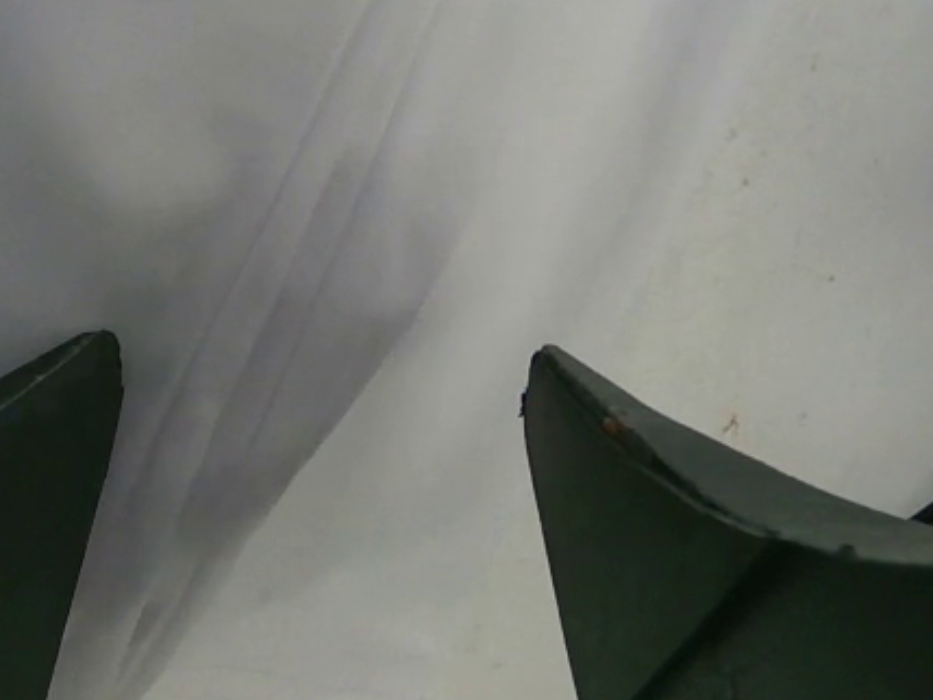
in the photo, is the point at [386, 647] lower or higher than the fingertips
Lower

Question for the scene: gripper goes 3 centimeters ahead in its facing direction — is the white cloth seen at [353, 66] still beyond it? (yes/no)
Yes

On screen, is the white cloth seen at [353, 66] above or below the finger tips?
Above

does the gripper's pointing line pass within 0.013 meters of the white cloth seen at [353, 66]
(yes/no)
No

